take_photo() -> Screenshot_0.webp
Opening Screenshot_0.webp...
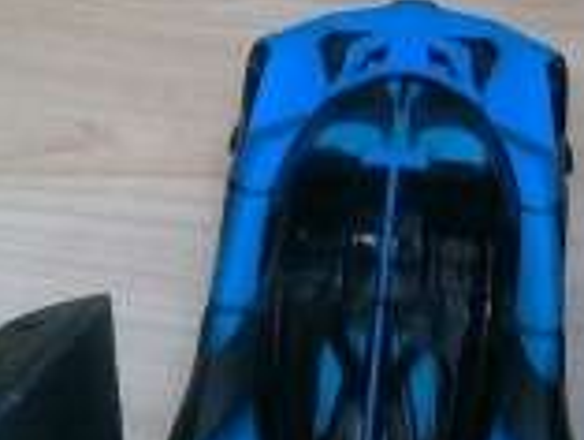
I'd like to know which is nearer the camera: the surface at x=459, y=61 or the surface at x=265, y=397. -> The surface at x=265, y=397.
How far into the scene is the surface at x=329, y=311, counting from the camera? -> Approximately 13.1 centimeters.
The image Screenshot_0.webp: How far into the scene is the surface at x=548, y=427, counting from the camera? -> Approximately 11.3 centimeters.
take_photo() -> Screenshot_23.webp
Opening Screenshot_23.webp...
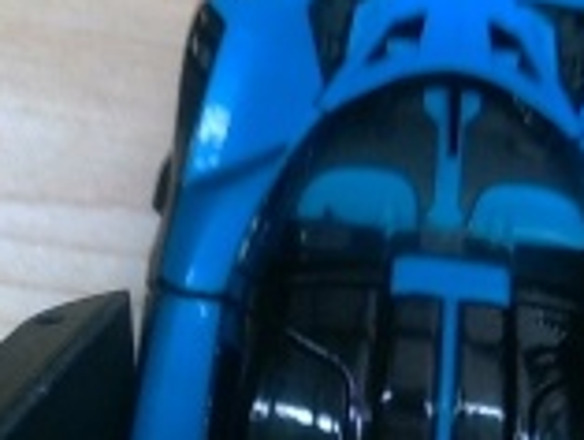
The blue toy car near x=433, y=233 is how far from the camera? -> Approximately 8.2 centimeters.
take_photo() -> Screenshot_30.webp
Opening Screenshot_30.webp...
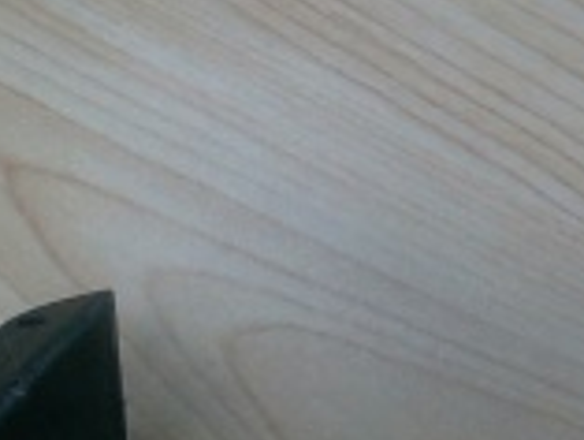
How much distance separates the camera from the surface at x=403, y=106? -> Approximately 13.0 centimeters.
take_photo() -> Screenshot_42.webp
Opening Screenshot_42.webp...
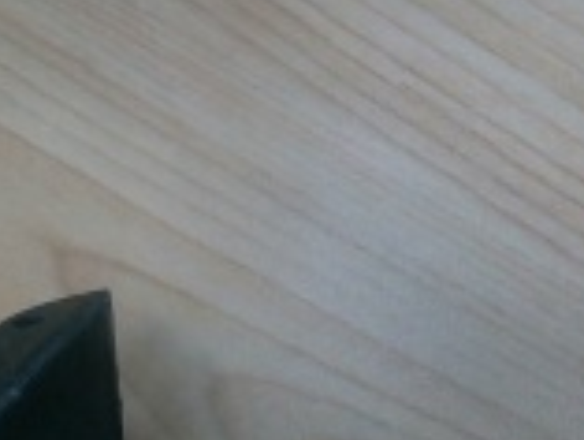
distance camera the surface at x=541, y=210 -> Approximately 11.7 centimeters.
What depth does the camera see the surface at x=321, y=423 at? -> Approximately 10.2 centimeters.
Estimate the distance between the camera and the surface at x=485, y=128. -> Approximately 12.6 centimeters.
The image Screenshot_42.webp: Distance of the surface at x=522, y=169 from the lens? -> Approximately 12.1 centimeters.
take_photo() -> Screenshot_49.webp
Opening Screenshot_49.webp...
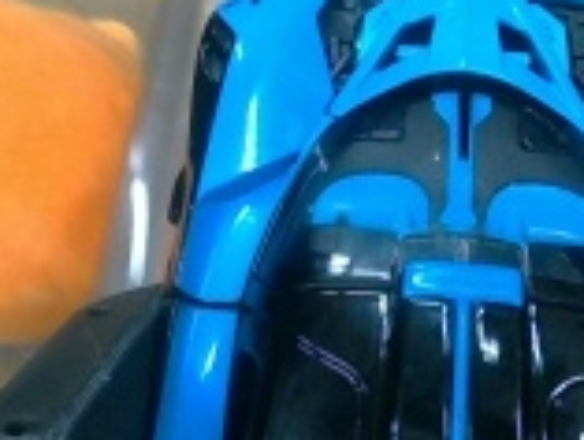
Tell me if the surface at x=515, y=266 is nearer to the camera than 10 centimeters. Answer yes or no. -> Yes.
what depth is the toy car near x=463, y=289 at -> Approximately 8.1 centimeters.
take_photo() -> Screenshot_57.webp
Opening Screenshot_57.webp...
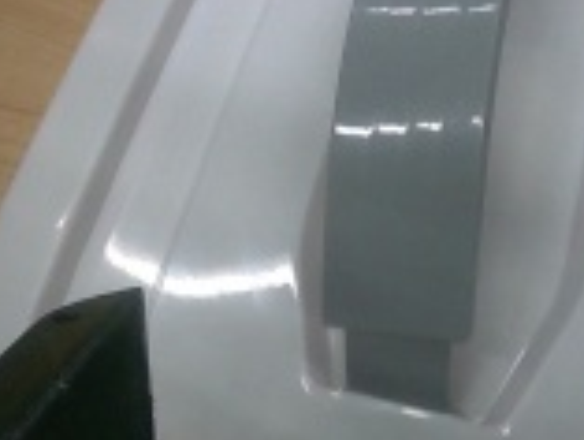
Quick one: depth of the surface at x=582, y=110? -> Approximately 17.0 centimeters.
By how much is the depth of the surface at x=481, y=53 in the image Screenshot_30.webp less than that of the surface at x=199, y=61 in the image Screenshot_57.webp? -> 5.3 centimeters.
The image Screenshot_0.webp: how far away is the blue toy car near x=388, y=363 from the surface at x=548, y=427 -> Approximately 2.6 centimeters.
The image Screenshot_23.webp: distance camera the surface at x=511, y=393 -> Approximately 7.4 centimeters.
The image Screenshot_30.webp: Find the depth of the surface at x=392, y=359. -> Approximately 10.6 centimeters.
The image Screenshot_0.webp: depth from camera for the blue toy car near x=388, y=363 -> Approximately 12.5 centimeters.
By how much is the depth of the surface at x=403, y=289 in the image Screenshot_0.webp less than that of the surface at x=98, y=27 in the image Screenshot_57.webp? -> 5.8 centimeters.
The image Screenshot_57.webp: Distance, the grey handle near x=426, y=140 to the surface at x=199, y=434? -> Approximately 6.6 centimeters.
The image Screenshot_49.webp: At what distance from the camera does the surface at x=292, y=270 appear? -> Approximately 8.6 centimeters.
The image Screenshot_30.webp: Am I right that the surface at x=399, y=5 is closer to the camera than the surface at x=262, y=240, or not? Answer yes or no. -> No.
